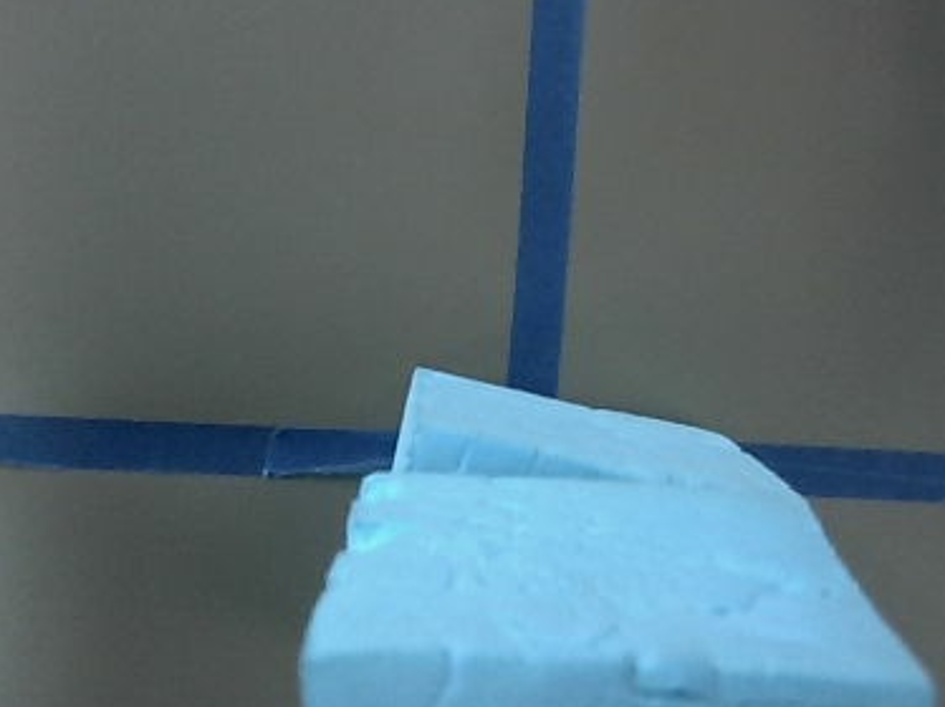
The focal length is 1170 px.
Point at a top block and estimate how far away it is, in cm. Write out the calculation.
Location: (617, 698)
Opposite edges: (306, 633), (893, 633)
Apparent size = 893 − 306 = 587 px
Physical size ≈ 6.7 cm
Depth = focal length × physical size / apparent size = 1170 × 6.7 / 587 = 13.4 cm
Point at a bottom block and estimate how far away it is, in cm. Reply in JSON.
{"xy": [552, 435], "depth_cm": 20.6}
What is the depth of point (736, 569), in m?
0.147
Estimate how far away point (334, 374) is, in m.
0.226
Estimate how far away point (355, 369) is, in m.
0.226
